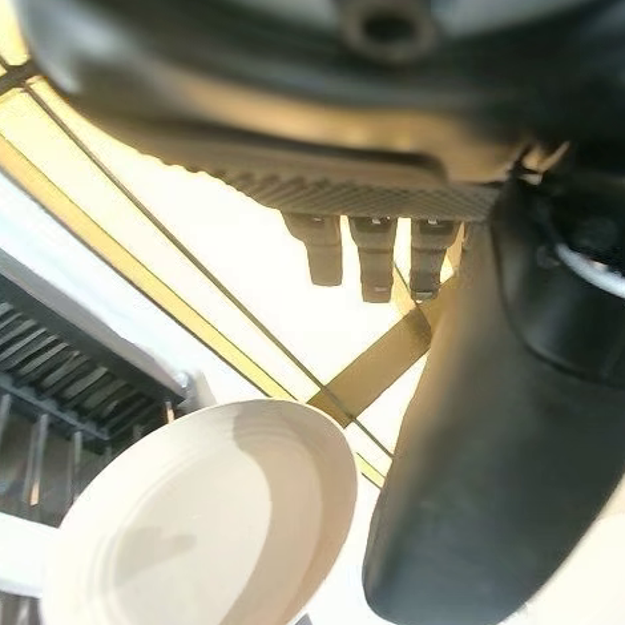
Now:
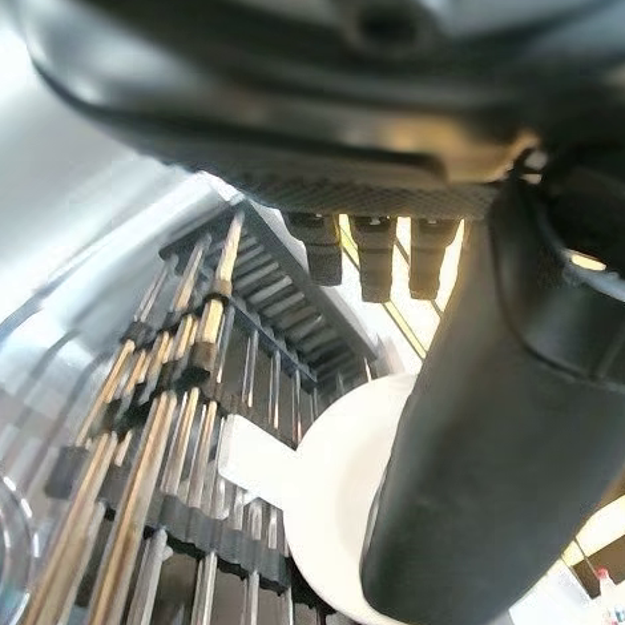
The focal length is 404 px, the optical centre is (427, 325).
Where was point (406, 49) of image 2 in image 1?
on the gripper
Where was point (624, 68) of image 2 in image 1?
on the gripper
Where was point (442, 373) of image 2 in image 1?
on the gripper
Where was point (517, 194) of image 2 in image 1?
on the gripper
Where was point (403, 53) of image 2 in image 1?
on the gripper
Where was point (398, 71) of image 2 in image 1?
on the gripper
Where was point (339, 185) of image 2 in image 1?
on the gripper
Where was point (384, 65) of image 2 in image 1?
on the gripper
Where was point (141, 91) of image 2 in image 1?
on the gripper
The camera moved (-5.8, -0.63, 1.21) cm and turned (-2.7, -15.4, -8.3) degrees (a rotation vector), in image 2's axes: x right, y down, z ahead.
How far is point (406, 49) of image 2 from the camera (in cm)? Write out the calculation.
Match in image 1: it moves with the camera, so can't triangulate
Estimated depth ≈ 4.4 cm
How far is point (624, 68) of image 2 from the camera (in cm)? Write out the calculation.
Match in image 1: it moves with the camera, so can't triangulate
Estimated depth ≈ 4.5 cm
